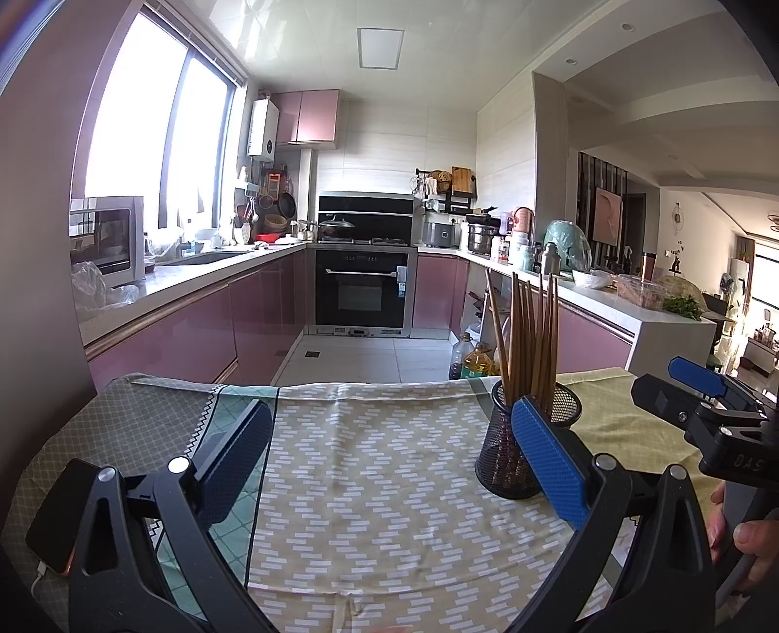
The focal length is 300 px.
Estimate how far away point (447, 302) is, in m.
2.55
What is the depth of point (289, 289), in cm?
197.5
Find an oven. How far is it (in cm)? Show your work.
Pixel: (363, 288)
Opposite edges: (315, 288), (413, 292)
Apparent size = sqrt((413 - 315)^2 + (292 - 288)^2) = 98 px
Physical size: about 81.4 cm
Distance from the camera = focal length * physical size / apparent size = 300 * 81.4 / 98 = 249.2 cm
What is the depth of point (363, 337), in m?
2.56
